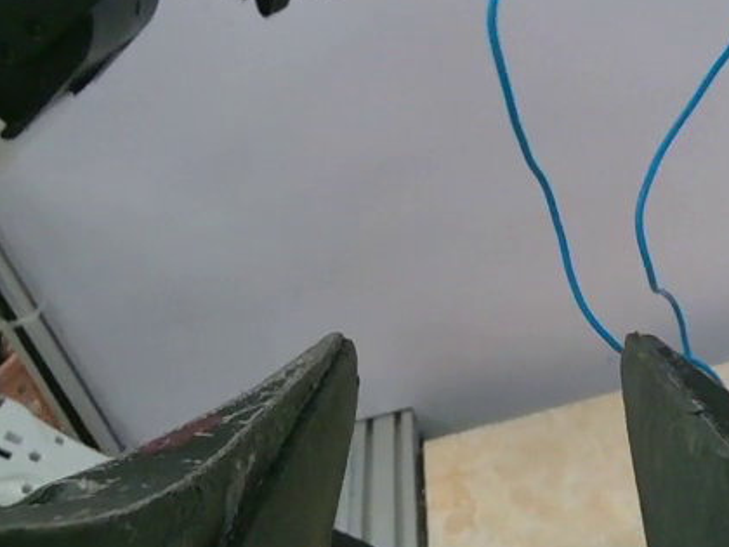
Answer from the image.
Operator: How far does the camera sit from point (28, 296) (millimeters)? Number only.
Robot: 726
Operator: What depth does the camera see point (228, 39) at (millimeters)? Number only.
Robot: 610
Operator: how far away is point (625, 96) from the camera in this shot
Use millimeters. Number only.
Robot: 615
